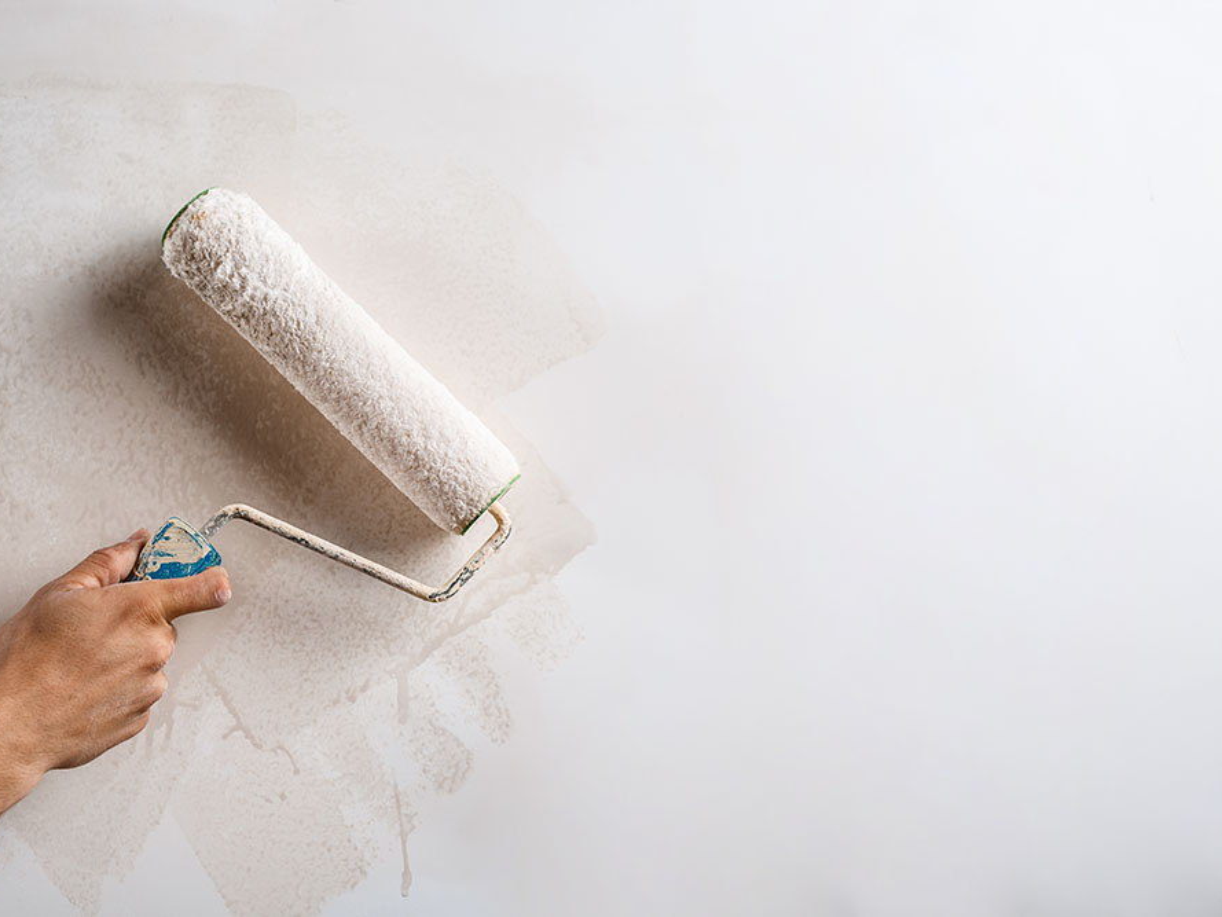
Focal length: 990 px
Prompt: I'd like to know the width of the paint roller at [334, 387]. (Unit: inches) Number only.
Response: 10

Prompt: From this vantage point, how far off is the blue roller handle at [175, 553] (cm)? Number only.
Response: 55

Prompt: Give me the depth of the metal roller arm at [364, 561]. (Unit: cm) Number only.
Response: 58

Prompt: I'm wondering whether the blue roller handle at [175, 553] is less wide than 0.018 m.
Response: No.

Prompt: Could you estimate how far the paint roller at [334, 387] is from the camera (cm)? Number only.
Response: 55

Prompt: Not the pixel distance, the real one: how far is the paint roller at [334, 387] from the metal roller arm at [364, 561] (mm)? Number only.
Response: 106

